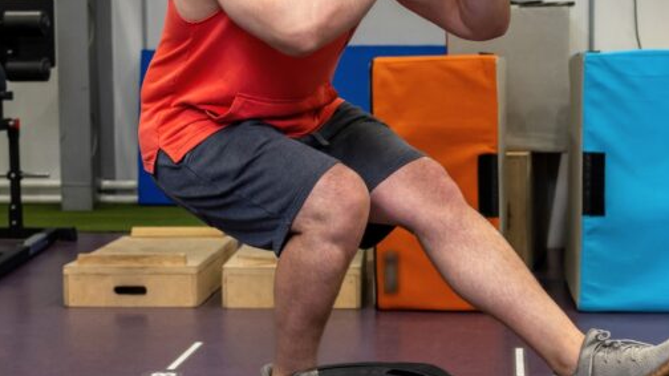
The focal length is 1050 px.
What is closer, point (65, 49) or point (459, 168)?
point (459, 168)

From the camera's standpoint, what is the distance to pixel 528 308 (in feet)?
6.35

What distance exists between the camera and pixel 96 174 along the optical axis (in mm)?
6667

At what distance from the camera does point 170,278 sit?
4057 mm

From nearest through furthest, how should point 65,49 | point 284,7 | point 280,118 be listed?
point 284,7 < point 280,118 < point 65,49

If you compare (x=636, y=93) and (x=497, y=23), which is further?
(x=636, y=93)

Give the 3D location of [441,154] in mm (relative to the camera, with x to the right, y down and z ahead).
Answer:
(387, -122, 3831)

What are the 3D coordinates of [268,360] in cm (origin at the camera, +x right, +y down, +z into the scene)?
(-20, 53, 329)

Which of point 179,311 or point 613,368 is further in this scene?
point 179,311

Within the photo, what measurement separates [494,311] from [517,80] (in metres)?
2.79

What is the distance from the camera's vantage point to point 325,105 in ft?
7.58

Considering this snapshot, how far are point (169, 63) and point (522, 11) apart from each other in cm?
275

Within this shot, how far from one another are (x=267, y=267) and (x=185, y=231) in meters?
0.98

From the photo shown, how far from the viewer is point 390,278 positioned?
13.0 feet

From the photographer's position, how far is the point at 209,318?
3.87 metres

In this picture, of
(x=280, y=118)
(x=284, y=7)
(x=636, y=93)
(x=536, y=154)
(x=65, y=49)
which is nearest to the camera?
(x=284, y=7)

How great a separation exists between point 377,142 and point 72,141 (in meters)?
4.59

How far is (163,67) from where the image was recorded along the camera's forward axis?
2161 mm

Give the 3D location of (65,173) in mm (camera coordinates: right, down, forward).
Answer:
(-1659, -91, 6451)

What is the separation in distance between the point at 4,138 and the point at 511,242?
12.7ft

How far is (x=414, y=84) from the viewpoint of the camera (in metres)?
3.81

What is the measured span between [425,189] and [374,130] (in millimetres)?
216

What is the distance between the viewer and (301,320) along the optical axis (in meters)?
2.13
